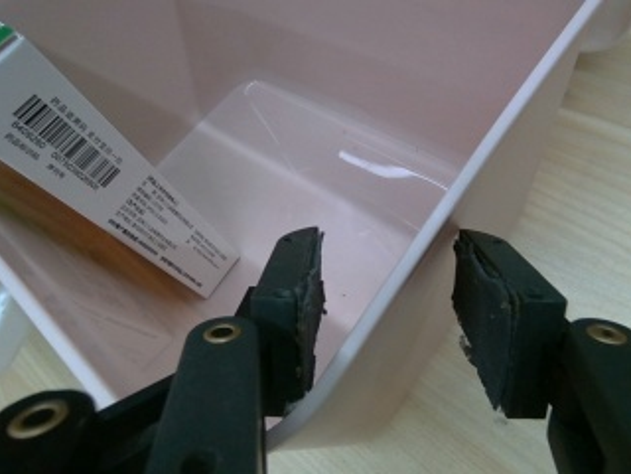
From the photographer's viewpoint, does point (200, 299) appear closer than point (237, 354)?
No

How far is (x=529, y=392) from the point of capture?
7.1cm

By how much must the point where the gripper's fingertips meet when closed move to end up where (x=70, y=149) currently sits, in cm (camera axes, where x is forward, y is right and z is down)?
(1.7, -8.8, -3.2)

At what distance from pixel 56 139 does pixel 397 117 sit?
164mm

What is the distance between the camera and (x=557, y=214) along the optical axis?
20.3 centimetres

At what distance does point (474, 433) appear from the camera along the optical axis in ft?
0.56

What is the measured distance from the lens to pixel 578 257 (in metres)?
0.19

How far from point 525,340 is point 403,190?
170mm

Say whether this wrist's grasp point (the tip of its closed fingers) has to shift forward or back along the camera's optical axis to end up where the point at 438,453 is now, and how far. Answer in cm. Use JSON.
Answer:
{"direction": "forward", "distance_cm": 5.9}

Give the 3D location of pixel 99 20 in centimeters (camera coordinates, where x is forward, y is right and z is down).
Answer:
(21.9, -10.6, -10.7)

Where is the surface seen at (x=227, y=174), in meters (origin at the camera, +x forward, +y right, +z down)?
(0.268, -0.053, -0.038)

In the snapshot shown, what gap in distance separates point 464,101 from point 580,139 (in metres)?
0.08

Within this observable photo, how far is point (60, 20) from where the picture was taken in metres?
0.21

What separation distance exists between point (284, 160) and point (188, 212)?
96 millimetres

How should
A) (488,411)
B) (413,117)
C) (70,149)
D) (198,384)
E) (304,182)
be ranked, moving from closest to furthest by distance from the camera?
(198,384) → (70,149) → (488,411) → (413,117) → (304,182)

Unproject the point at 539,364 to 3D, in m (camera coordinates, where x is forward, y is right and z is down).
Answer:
(0.069, 0.037, 0.021)

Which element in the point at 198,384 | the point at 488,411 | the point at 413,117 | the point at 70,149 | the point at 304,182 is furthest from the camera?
the point at 304,182

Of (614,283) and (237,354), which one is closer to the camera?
(237,354)

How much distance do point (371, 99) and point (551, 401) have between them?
0.654ft

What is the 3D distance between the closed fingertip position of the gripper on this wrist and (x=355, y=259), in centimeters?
10.9

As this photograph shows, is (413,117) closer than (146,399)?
No

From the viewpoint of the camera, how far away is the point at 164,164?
287 mm

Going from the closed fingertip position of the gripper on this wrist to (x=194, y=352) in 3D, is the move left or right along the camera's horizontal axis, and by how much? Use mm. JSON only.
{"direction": "left", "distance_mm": 36}

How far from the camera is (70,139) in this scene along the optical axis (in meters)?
0.13

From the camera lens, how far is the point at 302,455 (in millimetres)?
184

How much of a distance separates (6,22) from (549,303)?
0.23 meters

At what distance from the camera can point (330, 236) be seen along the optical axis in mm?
230
